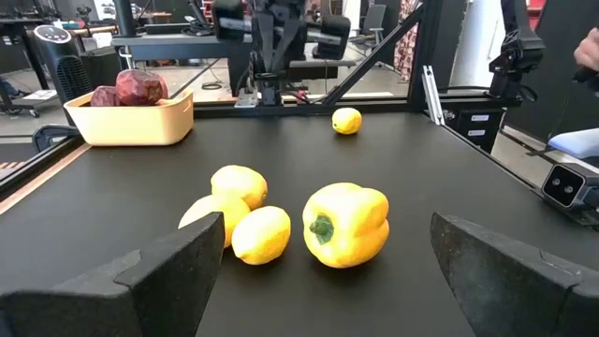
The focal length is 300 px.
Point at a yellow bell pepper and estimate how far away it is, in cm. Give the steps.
Location: (343, 216)
Opposite edges: (345, 183), (345, 267)
Apparent size = 267 - 183 = 84 px
Real size ≈ 8.4 cm
Depth = focal length * real size / apparent size = 300 * 8.4 / 84 = 30.0 cm
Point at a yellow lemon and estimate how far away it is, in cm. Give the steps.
Location: (263, 229)
Opposite edges: (232, 235), (289, 235)
Apparent size = 289 - 232 = 57 px
Real size ≈ 5.6 cm
Depth = focal length * real size / apparent size = 300 * 5.6 / 57 = 29.5 cm
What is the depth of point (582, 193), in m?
0.361
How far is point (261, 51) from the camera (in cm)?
40.8
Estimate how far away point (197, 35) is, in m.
1.004
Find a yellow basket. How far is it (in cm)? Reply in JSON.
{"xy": [110, 125], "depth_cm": 53.5}
